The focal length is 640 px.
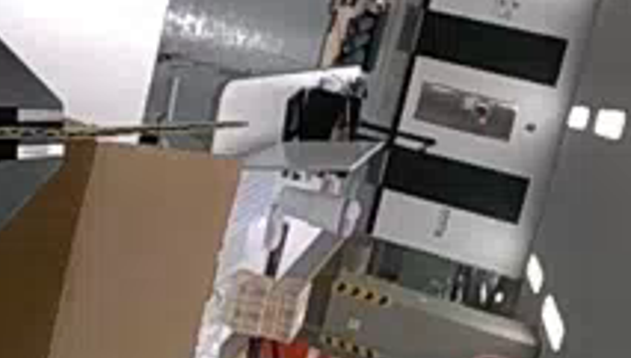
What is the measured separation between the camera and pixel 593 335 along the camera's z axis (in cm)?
584.4

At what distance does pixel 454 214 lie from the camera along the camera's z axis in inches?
415.51

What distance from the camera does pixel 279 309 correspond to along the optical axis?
1327 millimetres

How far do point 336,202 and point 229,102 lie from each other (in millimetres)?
552

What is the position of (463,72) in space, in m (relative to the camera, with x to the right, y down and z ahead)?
(2.375, -1.720, 10.187)

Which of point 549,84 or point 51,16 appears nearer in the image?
point 51,16

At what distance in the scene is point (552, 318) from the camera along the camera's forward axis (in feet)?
25.064

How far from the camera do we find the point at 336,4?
4507 mm

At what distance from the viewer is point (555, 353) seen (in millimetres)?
7015

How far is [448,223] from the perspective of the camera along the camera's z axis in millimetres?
10591

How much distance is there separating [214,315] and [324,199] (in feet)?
1.449

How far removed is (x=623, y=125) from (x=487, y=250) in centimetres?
415.8

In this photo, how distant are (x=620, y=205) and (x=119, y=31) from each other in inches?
249.75

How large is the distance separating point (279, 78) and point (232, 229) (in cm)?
31.9

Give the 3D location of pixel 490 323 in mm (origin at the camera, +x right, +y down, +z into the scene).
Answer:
(2200, 1821, 8192)

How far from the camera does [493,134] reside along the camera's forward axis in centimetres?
1022.5

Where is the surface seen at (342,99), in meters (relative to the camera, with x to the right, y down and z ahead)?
(0.066, -0.201, 1.589)

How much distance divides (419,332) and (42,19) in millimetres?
8113

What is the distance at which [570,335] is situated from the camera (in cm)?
667.9
